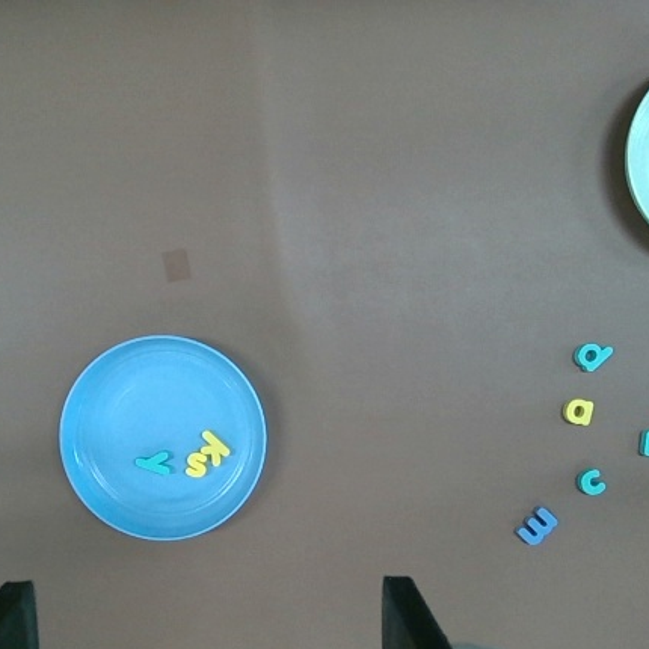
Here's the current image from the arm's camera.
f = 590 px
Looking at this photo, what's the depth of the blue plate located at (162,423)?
about 57.7 cm
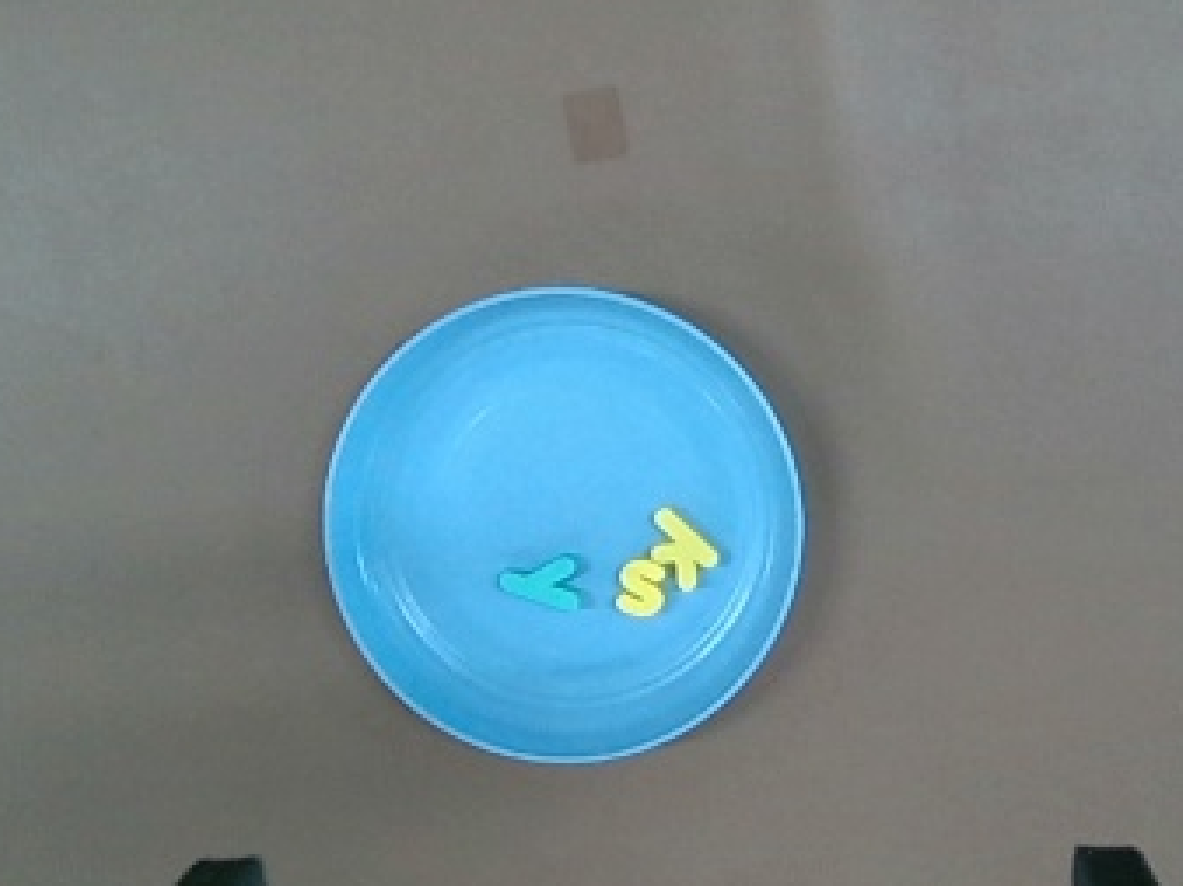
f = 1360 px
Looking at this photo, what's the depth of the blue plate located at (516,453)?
about 57.5 cm
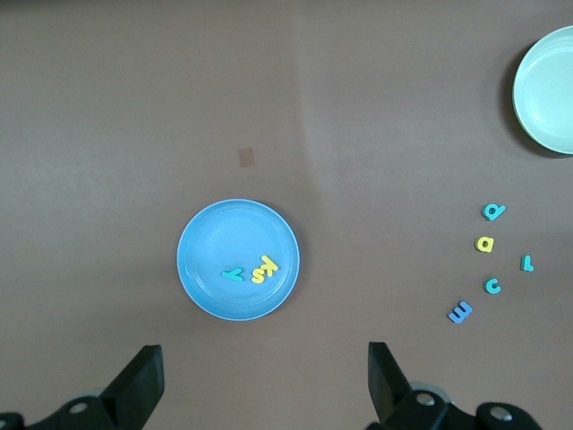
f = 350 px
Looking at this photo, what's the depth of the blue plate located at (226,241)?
about 57.5 cm
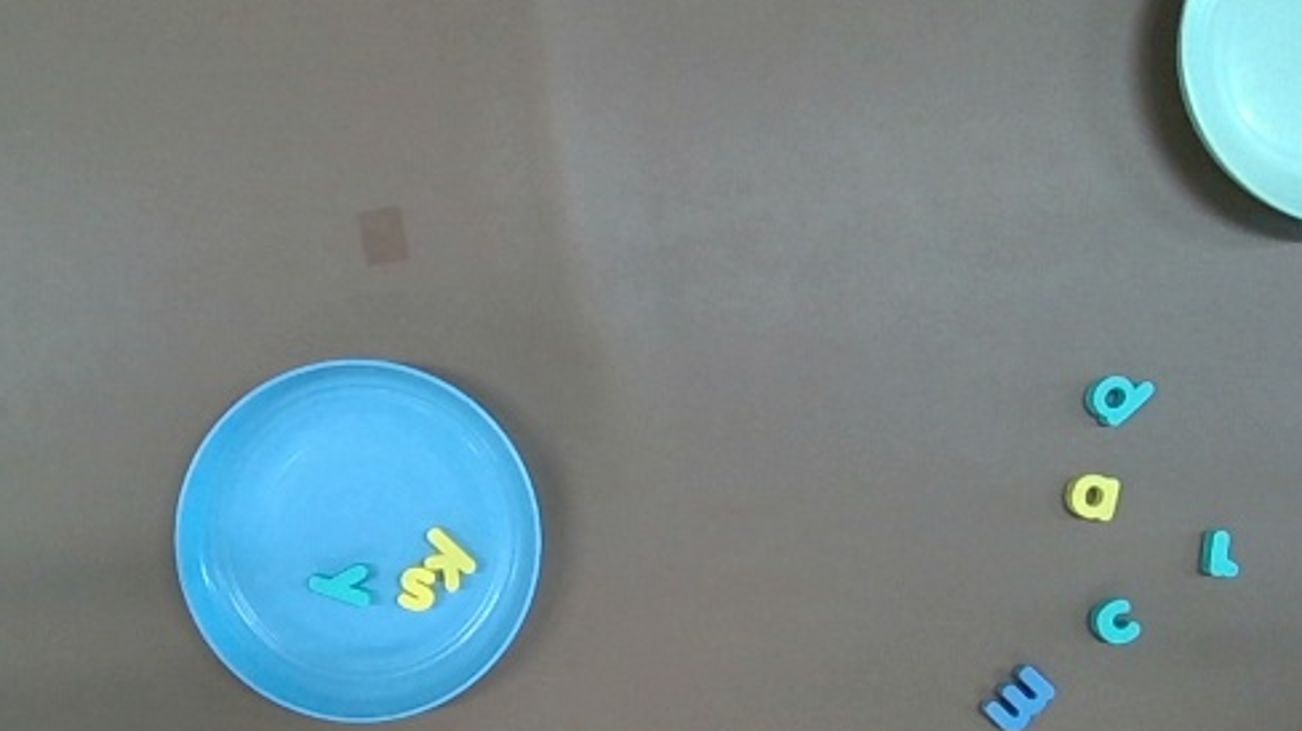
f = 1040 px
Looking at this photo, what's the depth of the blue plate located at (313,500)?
about 57.5 cm
